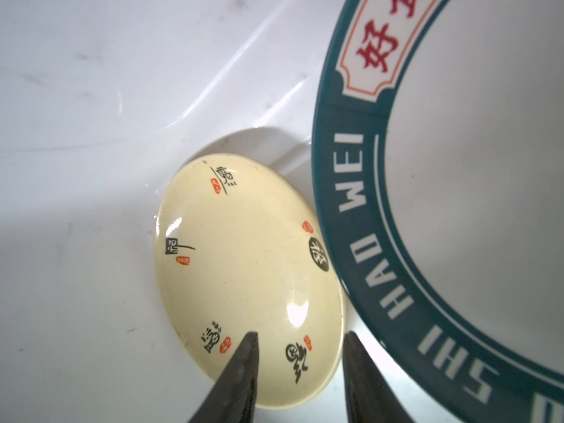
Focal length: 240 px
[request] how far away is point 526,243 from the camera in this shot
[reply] 70 millimeters or so.
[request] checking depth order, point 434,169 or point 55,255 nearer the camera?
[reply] It looks like point 434,169 is nearer.
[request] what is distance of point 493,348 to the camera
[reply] Approximately 76 millimeters.
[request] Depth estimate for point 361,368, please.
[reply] 72 millimeters.
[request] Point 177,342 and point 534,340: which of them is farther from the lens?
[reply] It would be point 177,342.
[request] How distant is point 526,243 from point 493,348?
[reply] The distance is about 35 millimeters.
